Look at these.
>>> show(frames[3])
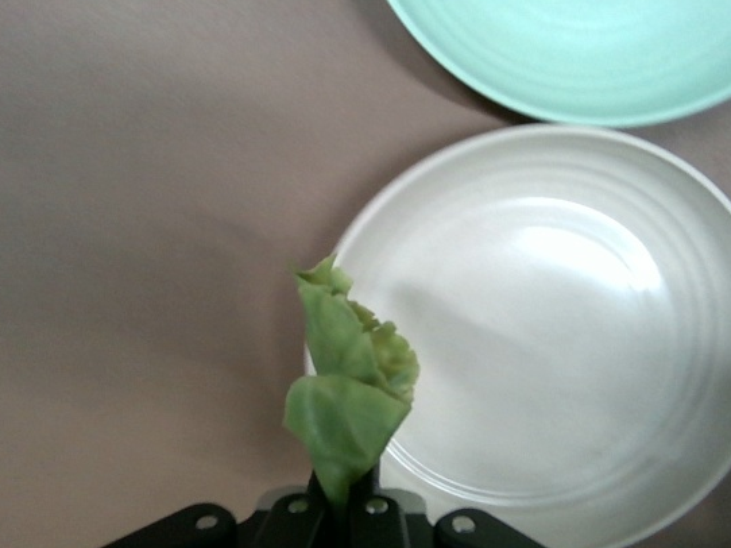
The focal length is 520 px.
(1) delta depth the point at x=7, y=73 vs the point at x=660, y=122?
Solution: 3.0 cm
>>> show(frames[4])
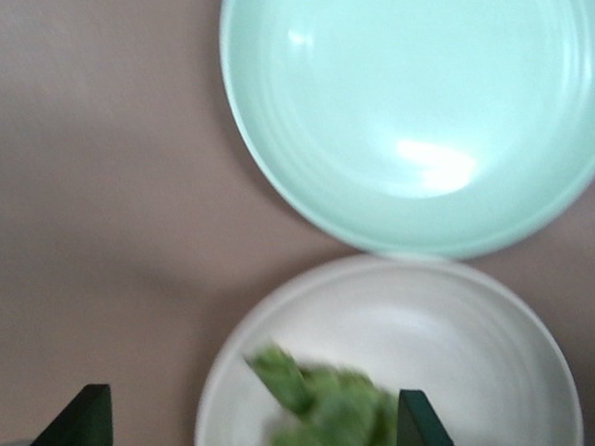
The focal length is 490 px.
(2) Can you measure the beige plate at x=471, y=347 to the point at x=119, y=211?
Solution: 19.9 cm
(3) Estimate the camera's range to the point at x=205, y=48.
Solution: 24.9 cm
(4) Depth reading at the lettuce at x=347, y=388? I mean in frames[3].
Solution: 12.4 cm
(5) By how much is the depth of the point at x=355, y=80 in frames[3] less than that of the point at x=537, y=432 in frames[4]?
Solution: 3.7 cm
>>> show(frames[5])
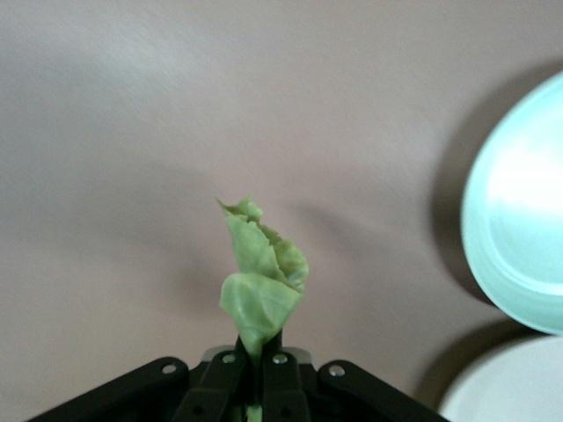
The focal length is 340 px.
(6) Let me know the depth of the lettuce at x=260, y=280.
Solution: 12.5 cm
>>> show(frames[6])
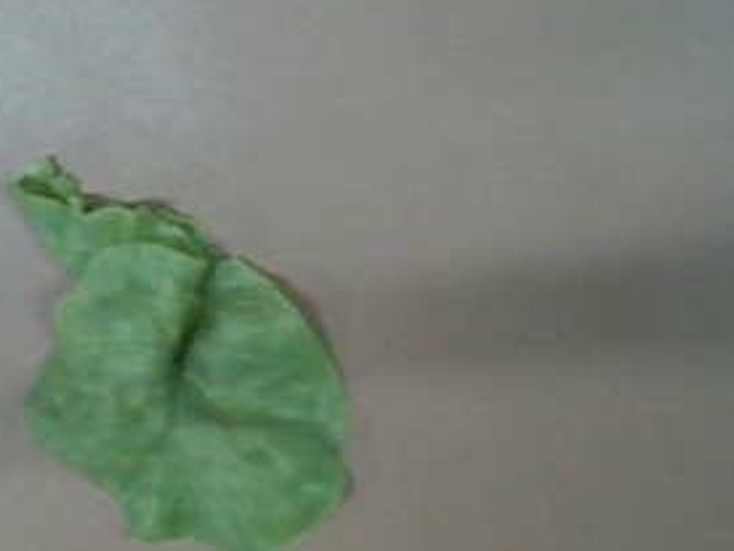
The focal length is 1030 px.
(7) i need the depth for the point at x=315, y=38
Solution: 31.4 cm
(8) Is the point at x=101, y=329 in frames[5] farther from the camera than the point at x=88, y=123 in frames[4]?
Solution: yes
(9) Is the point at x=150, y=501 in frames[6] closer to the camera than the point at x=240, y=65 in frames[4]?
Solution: no
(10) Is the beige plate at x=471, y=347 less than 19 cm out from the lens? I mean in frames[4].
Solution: no
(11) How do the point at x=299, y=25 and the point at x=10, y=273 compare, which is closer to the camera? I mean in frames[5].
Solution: the point at x=299, y=25
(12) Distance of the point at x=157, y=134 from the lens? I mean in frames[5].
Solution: 25.2 cm
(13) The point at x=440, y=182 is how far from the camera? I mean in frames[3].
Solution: 20.8 cm
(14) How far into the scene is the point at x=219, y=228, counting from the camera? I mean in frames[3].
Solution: 23.7 cm
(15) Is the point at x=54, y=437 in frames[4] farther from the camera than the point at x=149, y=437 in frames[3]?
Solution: no
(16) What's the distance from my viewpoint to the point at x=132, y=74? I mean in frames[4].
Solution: 24.8 cm
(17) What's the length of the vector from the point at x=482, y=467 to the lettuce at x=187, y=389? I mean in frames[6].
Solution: 9.9 cm
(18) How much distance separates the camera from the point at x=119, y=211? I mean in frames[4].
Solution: 25.3 cm
